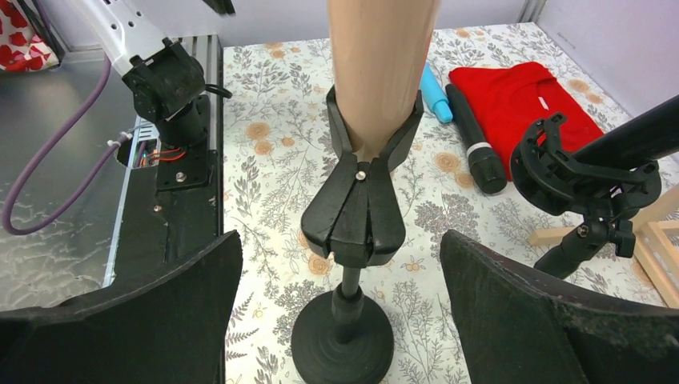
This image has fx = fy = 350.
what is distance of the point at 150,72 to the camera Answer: 40.7 cm
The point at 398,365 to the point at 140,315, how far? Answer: 33.9 cm
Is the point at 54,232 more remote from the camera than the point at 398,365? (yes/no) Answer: yes
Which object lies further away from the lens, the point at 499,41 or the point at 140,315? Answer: the point at 499,41
